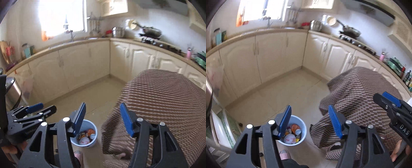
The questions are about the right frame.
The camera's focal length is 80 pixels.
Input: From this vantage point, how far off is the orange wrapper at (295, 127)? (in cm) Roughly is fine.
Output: Approx. 62 centimetres
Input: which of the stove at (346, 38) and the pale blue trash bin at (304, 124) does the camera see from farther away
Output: The stove
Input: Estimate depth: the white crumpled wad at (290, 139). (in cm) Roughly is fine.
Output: Approx. 55 centimetres
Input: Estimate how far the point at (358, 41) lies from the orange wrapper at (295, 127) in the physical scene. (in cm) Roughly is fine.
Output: Approx. 131 centimetres
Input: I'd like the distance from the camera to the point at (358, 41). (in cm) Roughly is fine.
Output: Approx. 84 centimetres
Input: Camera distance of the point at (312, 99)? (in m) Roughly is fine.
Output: Approx. 1.08 metres
